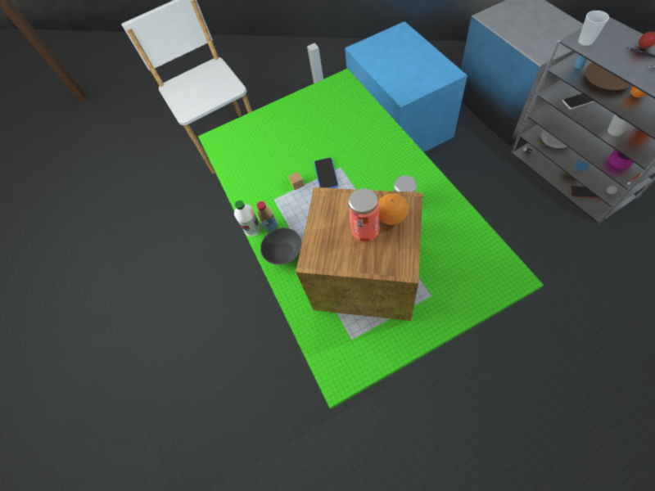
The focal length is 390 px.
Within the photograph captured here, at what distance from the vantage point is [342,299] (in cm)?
110.8

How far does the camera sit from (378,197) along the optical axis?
1061 mm

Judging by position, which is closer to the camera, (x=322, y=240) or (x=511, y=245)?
(x=322, y=240)

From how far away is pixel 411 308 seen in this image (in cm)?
108.1

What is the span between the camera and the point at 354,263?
97.4cm

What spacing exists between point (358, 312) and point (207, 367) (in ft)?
3.771

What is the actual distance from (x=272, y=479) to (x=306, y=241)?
1.259m

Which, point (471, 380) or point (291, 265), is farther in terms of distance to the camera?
point (471, 380)

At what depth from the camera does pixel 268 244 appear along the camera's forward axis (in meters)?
1.352

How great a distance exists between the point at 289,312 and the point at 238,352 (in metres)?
0.900

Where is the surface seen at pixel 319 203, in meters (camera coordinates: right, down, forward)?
(-0.021, -0.116, 1.076)

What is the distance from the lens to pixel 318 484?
167.9 cm

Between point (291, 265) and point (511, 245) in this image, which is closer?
point (291, 265)

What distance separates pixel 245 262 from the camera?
2258 mm

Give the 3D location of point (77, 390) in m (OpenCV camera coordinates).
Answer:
(-1.290, 0.749, 2.013)

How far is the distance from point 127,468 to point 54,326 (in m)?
0.934

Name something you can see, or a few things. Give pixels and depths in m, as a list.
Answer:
- phone (326,173): 1.481 m
- bottle (247,218): 1.304 m
- block (296,181): 1.440 m

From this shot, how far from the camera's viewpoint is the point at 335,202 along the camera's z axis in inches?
42.17
